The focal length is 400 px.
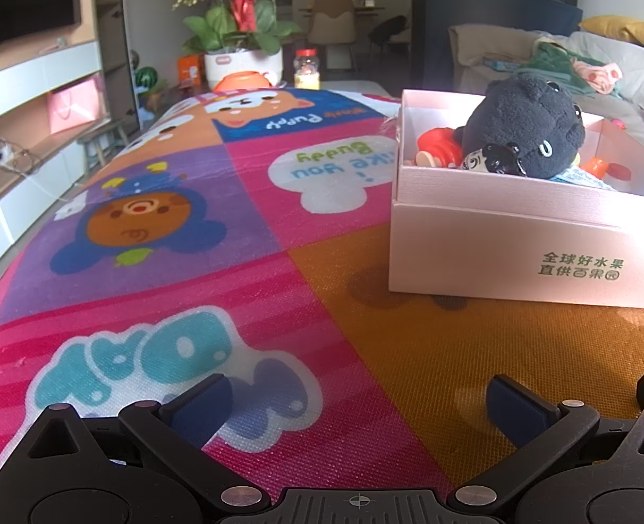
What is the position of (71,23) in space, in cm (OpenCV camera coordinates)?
(-149.5, -140.3, 166.1)

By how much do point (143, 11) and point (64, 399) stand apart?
3.469 metres

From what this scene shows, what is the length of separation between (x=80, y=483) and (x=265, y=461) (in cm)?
8.3

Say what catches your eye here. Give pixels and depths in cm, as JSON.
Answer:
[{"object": "jar", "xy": [306, 69], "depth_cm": 117.6}, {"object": "red toy", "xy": [437, 143], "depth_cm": 26.8}, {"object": "potted orchid", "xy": [240, 24], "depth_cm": 105.3}, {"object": "pink cardboard box", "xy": [559, 258], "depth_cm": 16.9}, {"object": "orange bowl", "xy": [245, 80], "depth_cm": 83.2}, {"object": "dark grey plush toy", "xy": [527, 127], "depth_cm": 20.0}]

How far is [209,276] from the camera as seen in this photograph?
222 millimetres

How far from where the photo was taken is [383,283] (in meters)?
0.209

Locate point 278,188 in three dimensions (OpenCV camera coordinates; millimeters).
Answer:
(-35, -59, 314)

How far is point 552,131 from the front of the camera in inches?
7.73

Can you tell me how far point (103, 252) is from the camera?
9.50 inches

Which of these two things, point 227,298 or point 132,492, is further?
point 227,298

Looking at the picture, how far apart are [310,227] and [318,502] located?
214mm

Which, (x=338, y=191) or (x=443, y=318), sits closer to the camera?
(x=443, y=318)

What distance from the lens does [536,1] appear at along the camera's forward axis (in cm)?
161.9

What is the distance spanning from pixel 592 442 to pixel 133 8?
3458mm

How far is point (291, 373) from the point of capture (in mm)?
163

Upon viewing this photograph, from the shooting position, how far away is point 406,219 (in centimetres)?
17.6

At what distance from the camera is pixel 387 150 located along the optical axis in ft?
1.226

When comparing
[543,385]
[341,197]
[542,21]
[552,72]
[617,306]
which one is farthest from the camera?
[542,21]
